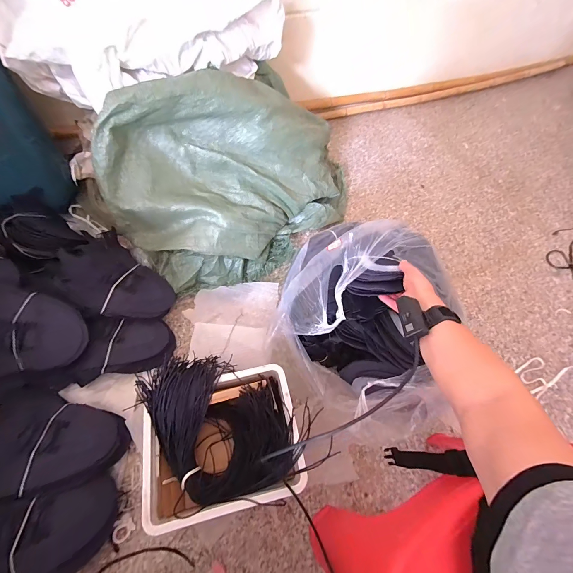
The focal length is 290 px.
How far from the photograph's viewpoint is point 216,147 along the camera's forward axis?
2.617 ft

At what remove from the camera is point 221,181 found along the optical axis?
85.0 cm

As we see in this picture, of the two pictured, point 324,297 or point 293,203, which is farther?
point 293,203

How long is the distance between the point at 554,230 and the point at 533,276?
304 millimetres

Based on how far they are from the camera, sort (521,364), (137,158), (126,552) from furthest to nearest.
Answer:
(521,364)
(137,158)
(126,552)

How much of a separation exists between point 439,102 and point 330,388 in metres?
1.697

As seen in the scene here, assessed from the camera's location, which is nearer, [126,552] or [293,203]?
[126,552]

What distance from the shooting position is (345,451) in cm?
70.0

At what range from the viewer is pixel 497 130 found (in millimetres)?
1459

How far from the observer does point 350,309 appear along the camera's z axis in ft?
2.166

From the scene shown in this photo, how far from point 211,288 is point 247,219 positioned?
232mm

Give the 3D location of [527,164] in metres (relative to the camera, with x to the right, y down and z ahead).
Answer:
(1.126, -0.570, 1.341)

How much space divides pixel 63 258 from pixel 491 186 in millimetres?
1612

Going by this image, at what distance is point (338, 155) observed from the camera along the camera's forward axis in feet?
4.269

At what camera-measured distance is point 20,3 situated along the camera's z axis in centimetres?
68.0

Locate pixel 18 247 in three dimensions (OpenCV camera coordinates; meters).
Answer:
(-0.719, -0.105, 0.771)

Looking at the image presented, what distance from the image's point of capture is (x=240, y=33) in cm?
79.2

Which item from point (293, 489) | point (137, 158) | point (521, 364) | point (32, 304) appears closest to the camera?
point (293, 489)

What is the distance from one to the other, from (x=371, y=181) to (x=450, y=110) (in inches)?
30.71

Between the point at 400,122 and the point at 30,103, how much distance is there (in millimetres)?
1500

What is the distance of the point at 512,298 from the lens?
0.972 meters

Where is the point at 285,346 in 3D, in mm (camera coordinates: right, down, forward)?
(-3, 166, 789)

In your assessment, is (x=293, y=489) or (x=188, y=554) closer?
(x=293, y=489)
